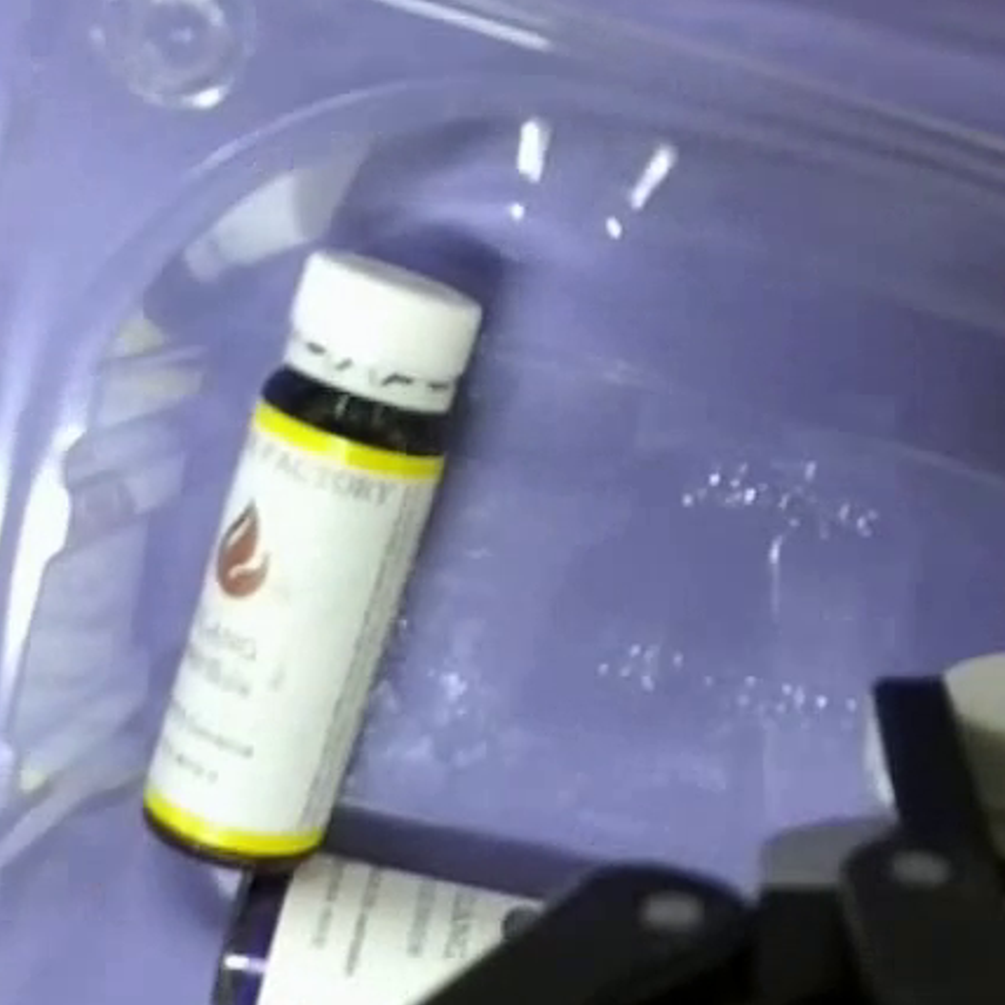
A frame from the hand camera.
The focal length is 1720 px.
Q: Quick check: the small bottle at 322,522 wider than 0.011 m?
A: yes
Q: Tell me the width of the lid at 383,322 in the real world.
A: 0.015 m
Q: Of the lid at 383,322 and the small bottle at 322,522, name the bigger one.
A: the small bottle
